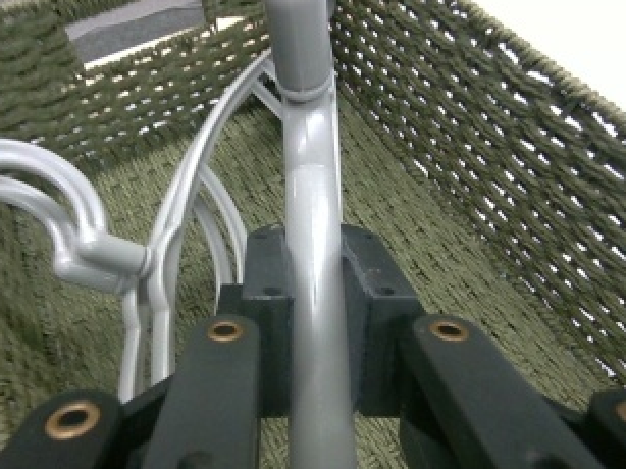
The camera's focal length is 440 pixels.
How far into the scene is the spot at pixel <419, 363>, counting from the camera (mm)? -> 69 millimeters.
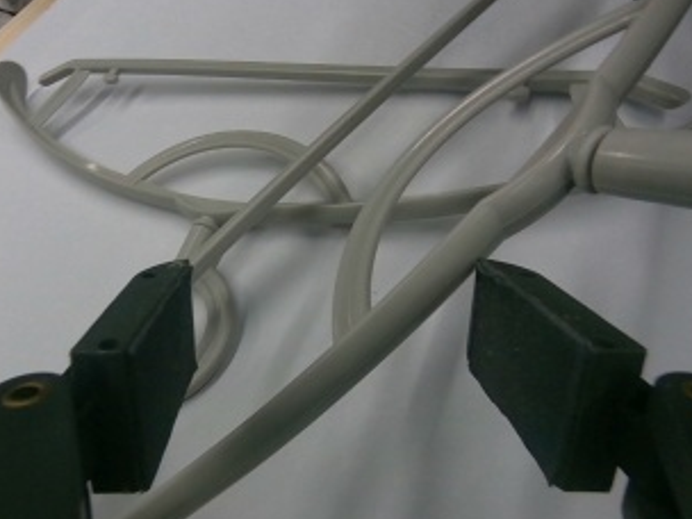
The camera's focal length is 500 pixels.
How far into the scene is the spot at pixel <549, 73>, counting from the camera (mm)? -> 228 millimeters.
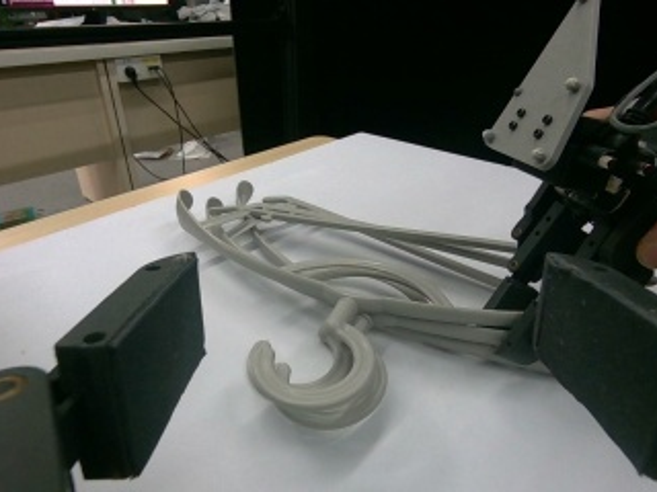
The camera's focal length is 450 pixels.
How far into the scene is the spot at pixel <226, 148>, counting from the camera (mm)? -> 2162 millimeters.
